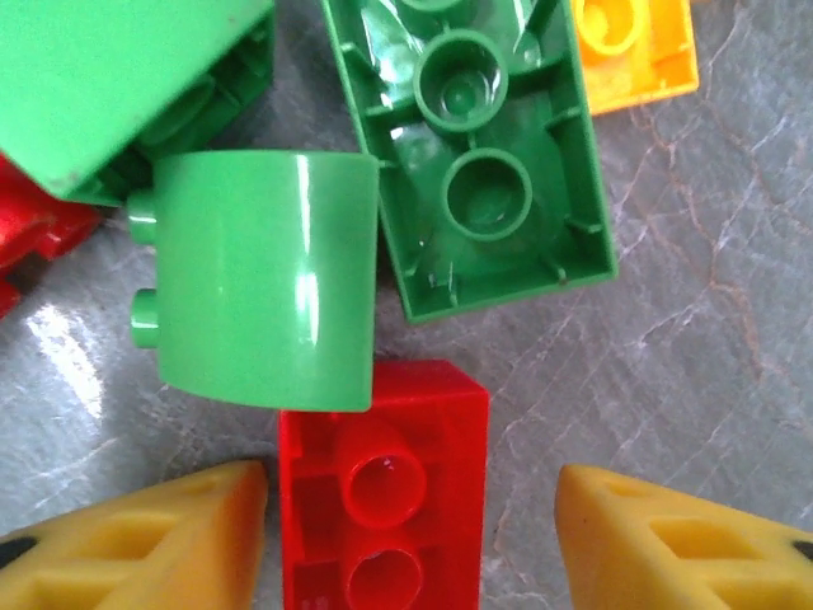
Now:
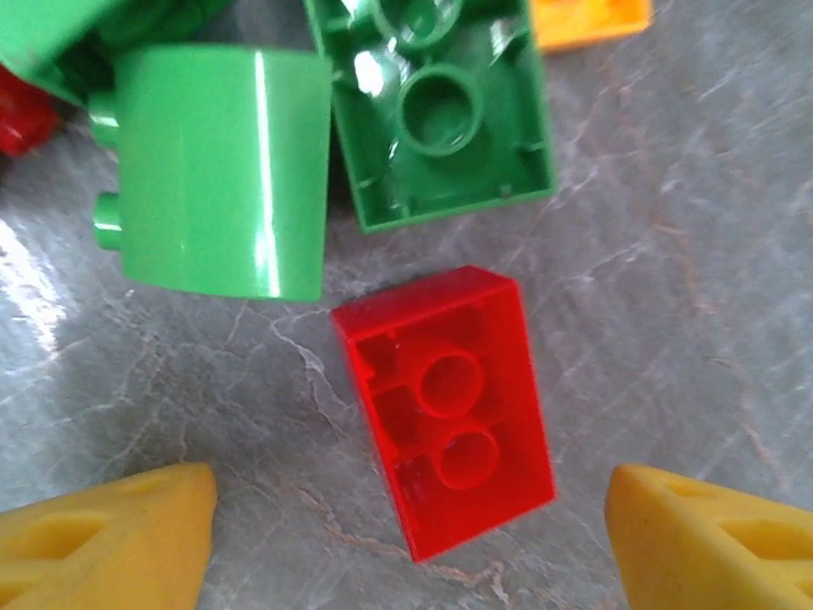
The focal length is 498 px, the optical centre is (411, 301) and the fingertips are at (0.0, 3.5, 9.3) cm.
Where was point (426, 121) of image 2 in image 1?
[470, 201]
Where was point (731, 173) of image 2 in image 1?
[787, 225]
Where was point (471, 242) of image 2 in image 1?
[518, 313]
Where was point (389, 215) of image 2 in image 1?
[434, 298]
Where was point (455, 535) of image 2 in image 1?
out of view
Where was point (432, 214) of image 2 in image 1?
[482, 301]
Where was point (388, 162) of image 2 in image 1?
[432, 246]
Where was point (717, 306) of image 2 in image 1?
[782, 365]
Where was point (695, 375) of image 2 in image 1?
[763, 441]
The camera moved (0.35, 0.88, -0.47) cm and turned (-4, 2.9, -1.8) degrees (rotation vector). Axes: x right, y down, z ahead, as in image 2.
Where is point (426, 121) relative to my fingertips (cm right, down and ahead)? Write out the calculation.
Same point in image 1: (470, 201)
Lens distortion: small
With the camera's turn undone = (470, 201) rotated by (4, -2.9, 1.8) degrees = (449, 166)
Parallax in y = 166 - 121 = 45 px
Pixels from centre = 166 - 301 = -135 px
Depth = (focal length × move down - pixels from centre × move ahead) / parallax = (498 × 0.88 - (-135) × (-0.47)) / 45 = (438.24 - 63.45) / 45 = 374.79 / 45 = 8.3 cm
Right of the camera = (x - centre x) × depth / focal length = (426 - 411) × 8.3 / 498 = 0.3 cm
Down from the camera = (y - centre y) × depth / focal length = (121 - 301) × 8.3 / 498 = -3.0 cm
Offset = (right, down, depth) - fingertips = (0.3, -3.0, 8.3) - (0.0, 3.5, 9.3) = (0.3, -6.5, -1.0) cm
Between the fingers? no
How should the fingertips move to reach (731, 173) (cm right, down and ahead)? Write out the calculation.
Same point in image 1: (787, 225)
Lens distortion: small
With the camera's turn undone = (787, 225) rotated by (4, -2.9, 1.8) degrees = (756, 204)
Parallax in y = 204 - 173 = 31 px
Pixels from centre = 204 - 301 = -97 px
Depth = (focal length × move down - pixels from centre × move ahead) / parallax = (498 × 0.88 - (-97) × (-0.47)) / 31 = (438.24 - 45.59) / 31 = 392.65 / 31 = 12.7 cm
Right of the camera = (x - centre x) × depth / focal length = (731 - 411) × 12.7 / 498 = 8.2 cm
Down from the camera = (y - centre y) × depth / focal length = (173 - 301) × 12.7 / 498 = -3.3 cm
Offset = (right, down, depth) - fingertips = (8.2, -3.3, 12.7) - (0.0, 3.5, 9.3) = (8.2, -6.8, 3.4) cm
Between the fingers? no
